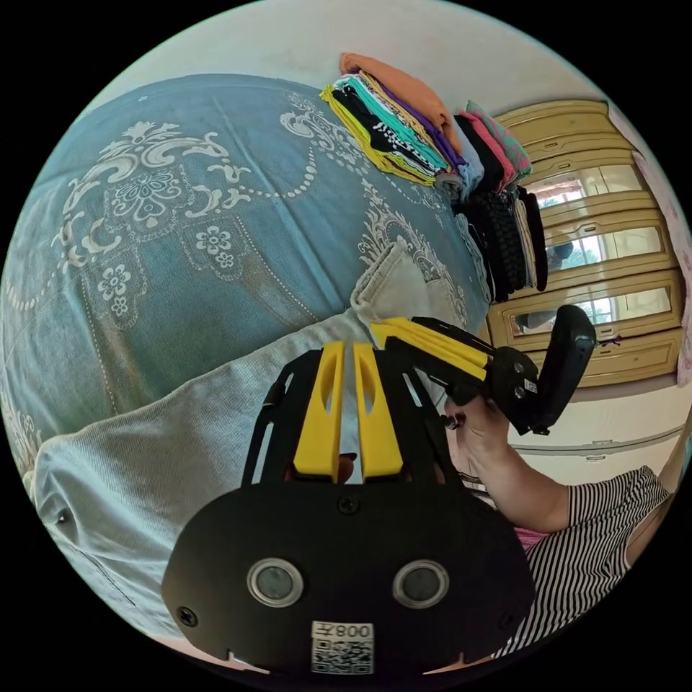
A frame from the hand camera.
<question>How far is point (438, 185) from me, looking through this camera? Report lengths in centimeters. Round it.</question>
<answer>Roughly 64 centimeters.</answer>
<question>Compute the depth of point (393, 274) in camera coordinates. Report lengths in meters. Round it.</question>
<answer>Depth: 0.36 meters.</answer>
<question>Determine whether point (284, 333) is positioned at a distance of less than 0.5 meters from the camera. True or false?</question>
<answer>true</answer>
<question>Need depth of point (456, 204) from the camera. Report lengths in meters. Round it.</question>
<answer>The depth is 0.75 meters.</answer>
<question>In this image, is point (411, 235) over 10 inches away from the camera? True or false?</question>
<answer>true</answer>
